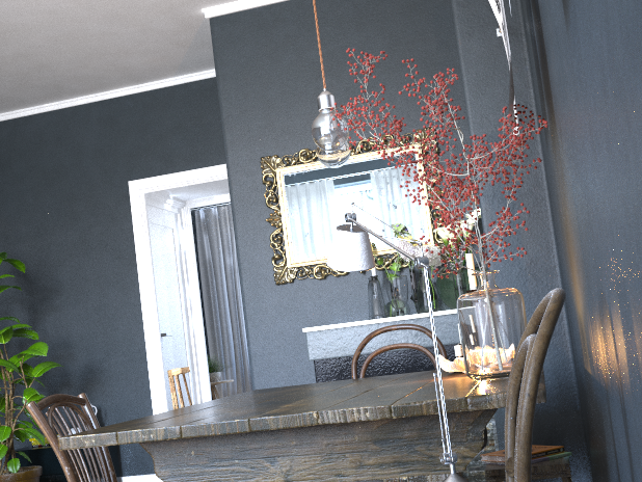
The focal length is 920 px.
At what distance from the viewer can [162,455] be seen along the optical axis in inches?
89.1

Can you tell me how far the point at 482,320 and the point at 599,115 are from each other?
1.17 m

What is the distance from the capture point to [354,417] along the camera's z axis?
1.99 m

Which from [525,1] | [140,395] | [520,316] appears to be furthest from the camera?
[140,395]

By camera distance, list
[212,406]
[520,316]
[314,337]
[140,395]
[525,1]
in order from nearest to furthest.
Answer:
[520,316], [212,406], [525,1], [314,337], [140,395]

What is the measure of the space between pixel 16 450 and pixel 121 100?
2.72m

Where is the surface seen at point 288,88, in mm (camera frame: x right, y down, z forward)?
(-198, -908, 5536)

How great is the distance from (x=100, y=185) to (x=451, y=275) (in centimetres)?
323

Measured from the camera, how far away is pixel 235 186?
5560mm

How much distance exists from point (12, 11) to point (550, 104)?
3636mm

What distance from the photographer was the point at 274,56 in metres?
5.57

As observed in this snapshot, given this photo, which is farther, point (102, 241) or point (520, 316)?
point (102, 241)

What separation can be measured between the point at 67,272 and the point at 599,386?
5415 millimetres

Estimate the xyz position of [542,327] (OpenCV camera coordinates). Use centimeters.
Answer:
(37, 15, 156)

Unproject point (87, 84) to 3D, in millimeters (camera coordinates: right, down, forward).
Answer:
(-1735, -1162, 6812)

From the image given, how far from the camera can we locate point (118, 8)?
216 inches

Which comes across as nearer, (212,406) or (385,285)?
(212,406)

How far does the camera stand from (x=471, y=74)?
4.19 metres

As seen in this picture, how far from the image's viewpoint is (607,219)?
57.0 inches

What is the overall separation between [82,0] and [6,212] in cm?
248

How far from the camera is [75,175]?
7.07 meters

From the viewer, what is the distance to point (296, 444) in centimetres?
219

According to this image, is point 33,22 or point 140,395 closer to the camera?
point 33,22
